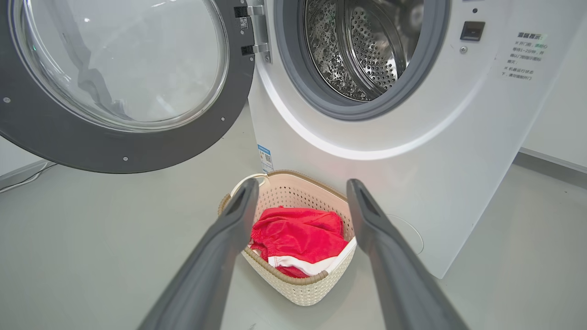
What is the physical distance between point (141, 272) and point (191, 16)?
531mm

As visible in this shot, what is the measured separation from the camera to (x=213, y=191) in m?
0.734

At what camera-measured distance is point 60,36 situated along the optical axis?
22.4 centimetres

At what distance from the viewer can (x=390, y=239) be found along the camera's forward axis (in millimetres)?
73

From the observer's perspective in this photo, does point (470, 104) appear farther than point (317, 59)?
No

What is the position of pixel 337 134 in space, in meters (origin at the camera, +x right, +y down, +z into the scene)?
(0.092, -0.100, 0.459)

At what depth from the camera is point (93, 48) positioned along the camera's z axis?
0.248m

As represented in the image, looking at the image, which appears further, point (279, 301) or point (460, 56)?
point (279, 301)

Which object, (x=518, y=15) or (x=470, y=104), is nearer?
(x=518, y=15)

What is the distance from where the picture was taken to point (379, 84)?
391 millimetres

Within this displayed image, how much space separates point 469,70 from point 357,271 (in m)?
0.409

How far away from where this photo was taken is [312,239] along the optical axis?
0.447 m

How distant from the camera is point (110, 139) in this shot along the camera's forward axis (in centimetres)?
27.4

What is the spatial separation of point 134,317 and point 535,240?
0.928 metres

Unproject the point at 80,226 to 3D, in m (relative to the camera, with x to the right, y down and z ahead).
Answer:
(-0.621, 0.128, 0.638)

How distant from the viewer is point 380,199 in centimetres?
45.0

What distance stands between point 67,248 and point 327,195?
2.306ft
